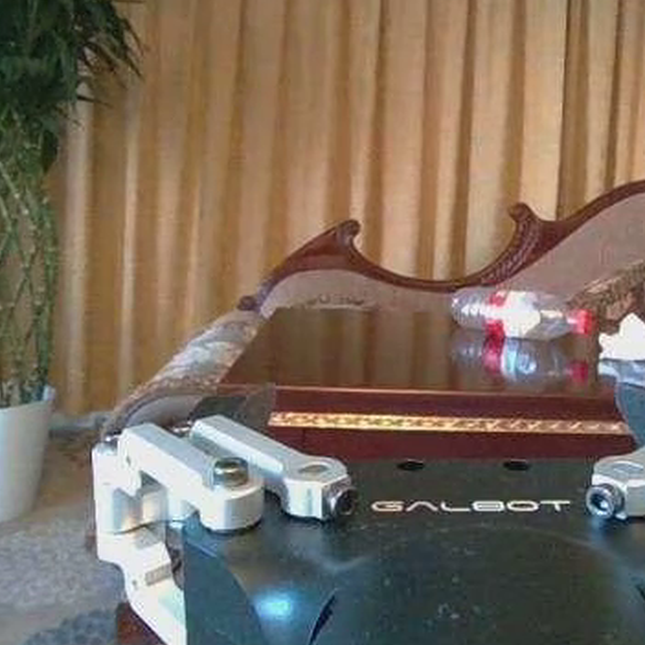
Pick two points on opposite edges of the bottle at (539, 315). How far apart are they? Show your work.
Actual size ≈ 20.4 cm
Endpoints: (450, 308), (591, 320)
Apparent size = √((591 − 450)² + (320 − 308)²) = 142 px
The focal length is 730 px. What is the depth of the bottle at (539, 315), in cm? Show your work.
Distance from the camera = focal length × actual size ÷ apparent size = 730 × 20.4 ÷ 142 = 104.9 cm
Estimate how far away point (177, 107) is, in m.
2.791
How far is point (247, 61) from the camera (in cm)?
279.8
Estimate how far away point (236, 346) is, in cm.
181.8
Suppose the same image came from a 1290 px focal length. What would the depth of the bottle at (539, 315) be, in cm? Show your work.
Distance from the camera = focal length × actual size ÷ apparent size = 1290 × 20.4 ÷ 142 = 185.3 cm
